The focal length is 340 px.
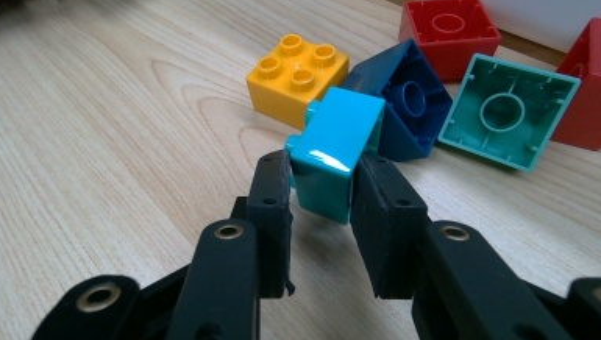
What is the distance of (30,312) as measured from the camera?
112 millimetres

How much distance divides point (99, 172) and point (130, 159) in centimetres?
1.4

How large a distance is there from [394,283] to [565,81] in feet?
0.279

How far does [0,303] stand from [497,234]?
0.169 meters

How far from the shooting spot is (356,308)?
10.3cm

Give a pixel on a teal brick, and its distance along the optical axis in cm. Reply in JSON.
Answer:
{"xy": [506, 111], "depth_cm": 12.0}

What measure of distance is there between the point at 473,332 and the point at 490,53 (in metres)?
0.120

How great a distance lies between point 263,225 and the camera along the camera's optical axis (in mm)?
73

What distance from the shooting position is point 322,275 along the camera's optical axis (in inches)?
4.31

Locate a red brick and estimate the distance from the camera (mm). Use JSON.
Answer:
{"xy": [447, 28], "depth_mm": 145}

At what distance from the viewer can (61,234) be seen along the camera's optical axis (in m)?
0.127

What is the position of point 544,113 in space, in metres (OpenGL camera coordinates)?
(0.083, 0.019, -0.116)

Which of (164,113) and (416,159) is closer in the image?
(416,159)

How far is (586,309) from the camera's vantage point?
0.176ft

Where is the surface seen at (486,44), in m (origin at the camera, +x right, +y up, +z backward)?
(0.071, 0.048, -0.130)

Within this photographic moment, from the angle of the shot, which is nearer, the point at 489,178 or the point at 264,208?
the point at 264,208

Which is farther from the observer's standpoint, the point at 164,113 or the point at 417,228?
the point at 164,113

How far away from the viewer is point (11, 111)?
17.0 centimetres

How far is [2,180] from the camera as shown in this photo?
145 millimetres

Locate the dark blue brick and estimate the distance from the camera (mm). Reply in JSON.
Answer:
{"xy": [409, 99], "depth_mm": 127}
